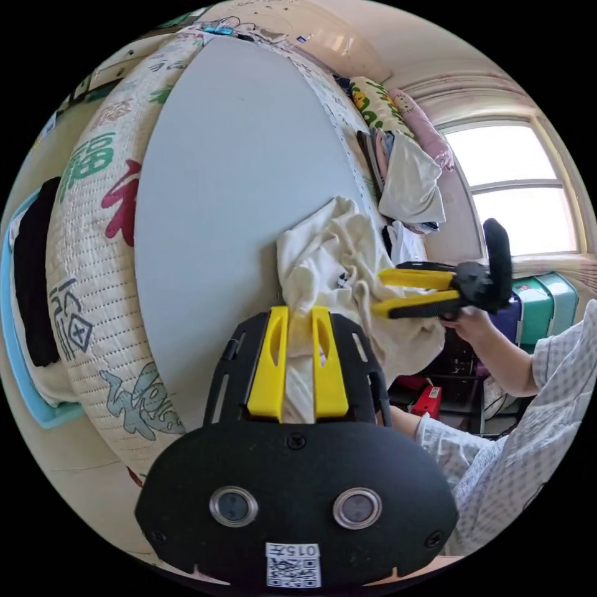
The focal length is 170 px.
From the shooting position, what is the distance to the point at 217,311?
14.3cm

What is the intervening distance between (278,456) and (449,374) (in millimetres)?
1401

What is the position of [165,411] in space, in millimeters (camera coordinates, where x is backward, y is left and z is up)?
(-107, 119, -93)

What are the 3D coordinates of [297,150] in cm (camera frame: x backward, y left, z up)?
(-22.5, 0.7, 26.0)

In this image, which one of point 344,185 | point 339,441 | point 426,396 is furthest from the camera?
point 426,396

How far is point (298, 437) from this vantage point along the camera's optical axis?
1.86 inches

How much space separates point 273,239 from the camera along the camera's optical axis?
188 mm

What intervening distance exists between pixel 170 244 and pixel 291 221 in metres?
0.15

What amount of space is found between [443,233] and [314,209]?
1524 mm

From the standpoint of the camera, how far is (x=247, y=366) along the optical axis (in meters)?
0.08

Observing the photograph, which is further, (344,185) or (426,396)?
(426,396)

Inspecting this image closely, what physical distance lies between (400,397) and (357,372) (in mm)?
1329

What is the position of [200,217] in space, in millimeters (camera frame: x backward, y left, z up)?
(-134, 94, 81)

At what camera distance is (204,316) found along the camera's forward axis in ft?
0.44

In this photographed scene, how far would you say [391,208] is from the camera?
1.464 ft

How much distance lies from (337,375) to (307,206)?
9.18 inches

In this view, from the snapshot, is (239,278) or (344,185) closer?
(239,278)

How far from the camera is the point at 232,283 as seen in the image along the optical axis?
6.10 inches

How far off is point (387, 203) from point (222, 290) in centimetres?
53.9

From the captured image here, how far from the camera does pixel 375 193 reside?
1.528 ft

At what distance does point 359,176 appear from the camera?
14.01 inches

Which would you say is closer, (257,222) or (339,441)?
(339,441)

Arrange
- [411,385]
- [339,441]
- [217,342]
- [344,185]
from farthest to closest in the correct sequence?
[411,385], [344,185], [217,342], [339,441]
